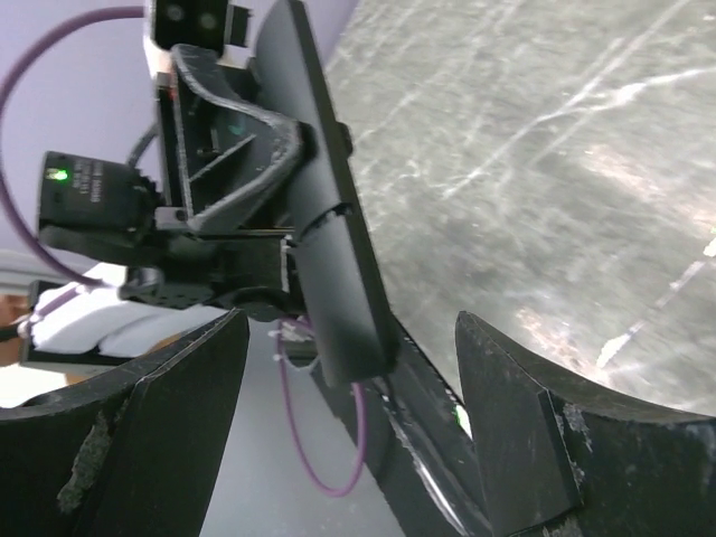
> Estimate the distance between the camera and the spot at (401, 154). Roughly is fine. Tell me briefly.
468 millimeters from the camera.
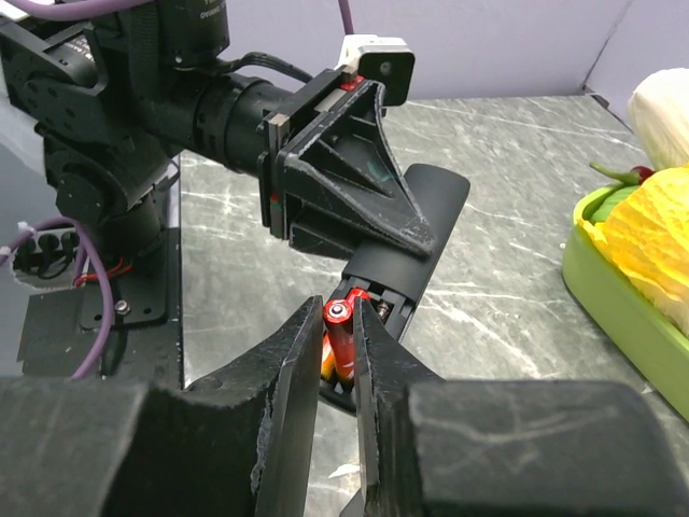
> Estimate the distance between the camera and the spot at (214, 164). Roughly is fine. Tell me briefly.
524 millimeters from the camera.
